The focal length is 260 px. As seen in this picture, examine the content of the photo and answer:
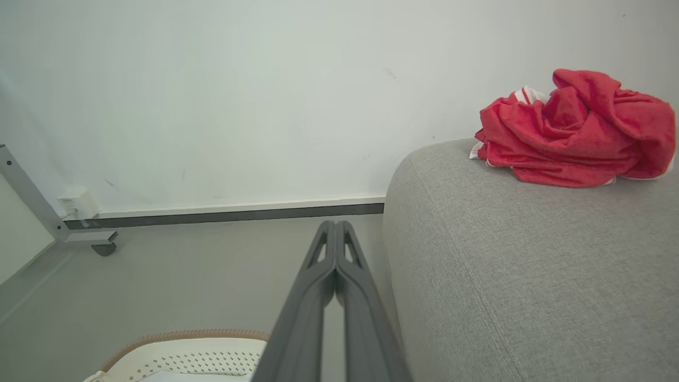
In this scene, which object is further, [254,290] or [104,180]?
[104,180]

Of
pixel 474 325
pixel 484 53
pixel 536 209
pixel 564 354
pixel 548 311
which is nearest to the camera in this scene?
pixel 564 354

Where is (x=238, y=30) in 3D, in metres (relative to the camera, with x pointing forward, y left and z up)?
(0.589, 0.231, 0.420)

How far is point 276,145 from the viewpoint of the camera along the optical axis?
0.752m

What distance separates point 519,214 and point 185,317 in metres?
0.701

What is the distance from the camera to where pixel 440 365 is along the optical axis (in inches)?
10.01

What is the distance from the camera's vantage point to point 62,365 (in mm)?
527

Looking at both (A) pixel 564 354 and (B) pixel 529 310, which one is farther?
(B) pixel 529 310

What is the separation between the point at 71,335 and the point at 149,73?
0.671 m

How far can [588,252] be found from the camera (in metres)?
0.227

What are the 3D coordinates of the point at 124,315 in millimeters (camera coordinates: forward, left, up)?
(626, 531, -257)

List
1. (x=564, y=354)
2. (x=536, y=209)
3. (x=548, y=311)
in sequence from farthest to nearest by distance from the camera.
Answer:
(x=536, y=209), (x=548, y=311), (x=564, y=354)

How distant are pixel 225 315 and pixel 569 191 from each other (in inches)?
26.65

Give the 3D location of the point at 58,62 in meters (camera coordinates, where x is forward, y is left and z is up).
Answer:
(0.624, 0.727, 0.389)

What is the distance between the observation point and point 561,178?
0.968 ft

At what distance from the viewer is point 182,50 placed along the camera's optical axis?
2.008 feet

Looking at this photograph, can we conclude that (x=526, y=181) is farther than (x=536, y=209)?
Yes

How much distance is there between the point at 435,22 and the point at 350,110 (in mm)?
272

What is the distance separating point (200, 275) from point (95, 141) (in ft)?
1.716

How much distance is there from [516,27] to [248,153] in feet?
2.431

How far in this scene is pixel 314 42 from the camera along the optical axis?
0.601 meters

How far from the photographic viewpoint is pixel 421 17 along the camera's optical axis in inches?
22.28

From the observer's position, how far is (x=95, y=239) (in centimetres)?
77.2
